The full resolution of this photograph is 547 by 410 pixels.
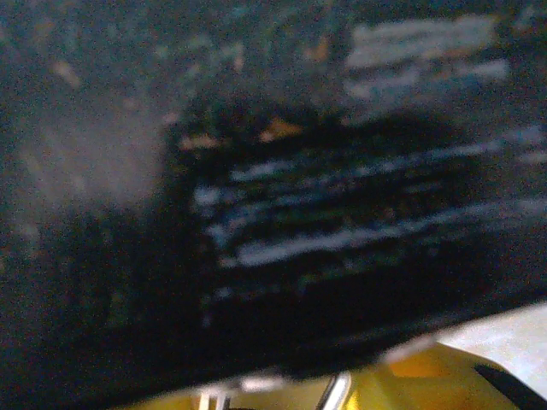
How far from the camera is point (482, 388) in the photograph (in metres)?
0.057

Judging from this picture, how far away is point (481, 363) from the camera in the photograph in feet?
0.214
